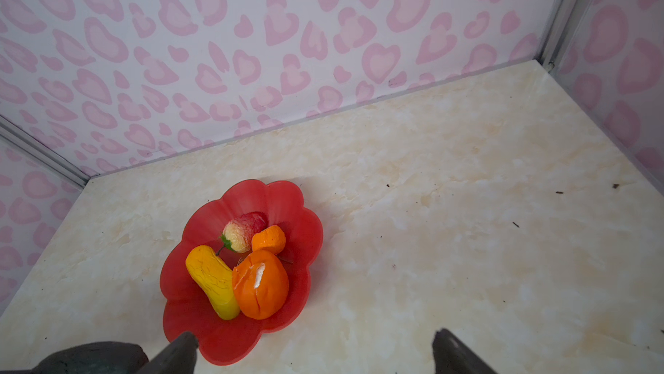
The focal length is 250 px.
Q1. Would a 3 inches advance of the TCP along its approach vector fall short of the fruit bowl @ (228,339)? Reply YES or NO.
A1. YES.

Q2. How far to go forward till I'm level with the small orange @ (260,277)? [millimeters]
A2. About 166 millimeters.

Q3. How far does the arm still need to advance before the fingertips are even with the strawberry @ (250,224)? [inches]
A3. About 10.7 inches.

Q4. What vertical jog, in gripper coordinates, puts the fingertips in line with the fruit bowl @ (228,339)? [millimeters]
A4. Down 190 millimeters.

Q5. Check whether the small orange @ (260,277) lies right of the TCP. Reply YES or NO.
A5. NO.

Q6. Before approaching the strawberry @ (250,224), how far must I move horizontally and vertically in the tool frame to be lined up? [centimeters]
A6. Left 9.4 centimeters, down 11.4 centimeters.

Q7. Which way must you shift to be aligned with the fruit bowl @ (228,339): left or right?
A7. Left.

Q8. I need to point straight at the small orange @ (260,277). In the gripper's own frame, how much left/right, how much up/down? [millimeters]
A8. Left 60 millimeters, down 120 millimeters.

